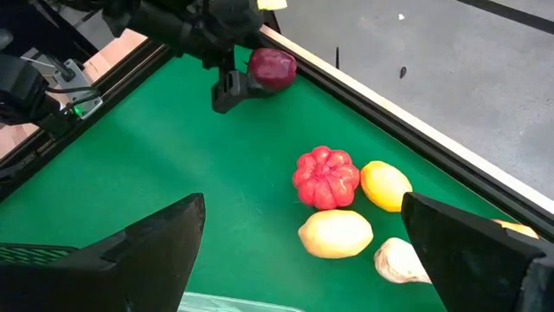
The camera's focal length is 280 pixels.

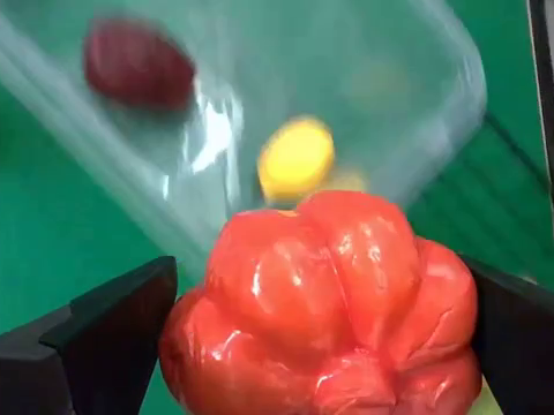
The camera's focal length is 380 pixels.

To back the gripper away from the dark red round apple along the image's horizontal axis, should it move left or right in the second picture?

right

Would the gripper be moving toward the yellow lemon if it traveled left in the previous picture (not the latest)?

nope

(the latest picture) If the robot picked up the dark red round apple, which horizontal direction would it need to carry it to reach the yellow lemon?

right

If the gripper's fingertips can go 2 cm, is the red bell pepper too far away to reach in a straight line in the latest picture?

yep

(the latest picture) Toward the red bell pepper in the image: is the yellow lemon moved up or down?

down

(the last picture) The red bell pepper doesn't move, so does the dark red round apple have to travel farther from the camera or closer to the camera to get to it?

closer

